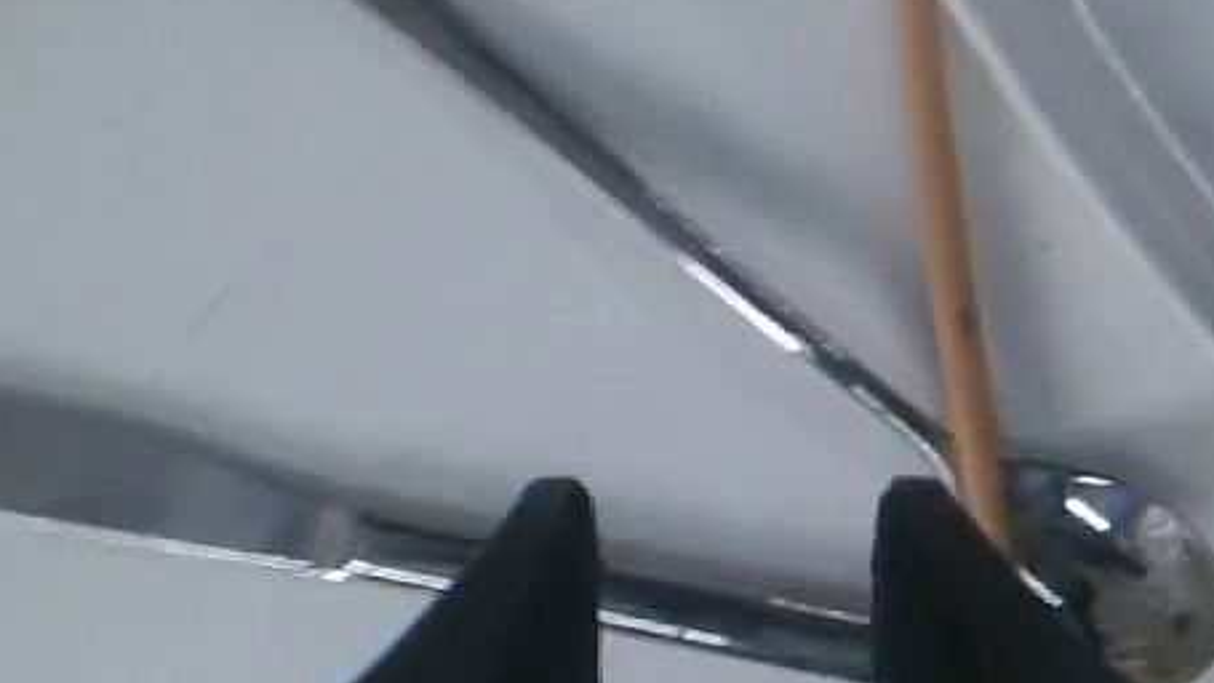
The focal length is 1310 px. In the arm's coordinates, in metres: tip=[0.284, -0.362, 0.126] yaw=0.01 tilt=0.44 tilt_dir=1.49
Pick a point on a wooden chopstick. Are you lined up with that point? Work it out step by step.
Wooden chopstick: at (948, 268)
Going straight down, the gripper lands at: (701, 463)
Offset right in the picture: about 0.039 m
Offset up in the picture: about 0.032 m
Picture right, in the arm's axes = (cos(yaw), sin(yaw)) = (cos(0.01), sin(0.01)) = (1.000, 0.010)
Picture up, in the arm's axes = (-sin(yaw), cos(yaw)) = (-0.010, 1.000)
Move = offset right * picture right + offset up * picture up = 0.039 * (1.000, 0.010) + 0.032 * (-0.010, 1.000) = (0.039, 0.032) m
Target = tip + move = (0.284, -0.362) + (0.039, 0.032) = (0.323, -0.330) m
Length of the move = sqrt(0.039^2 + 0.032^2) = 0.050 m
Lined up (within 0.02 m)? 0.050 >= 0.02, so no
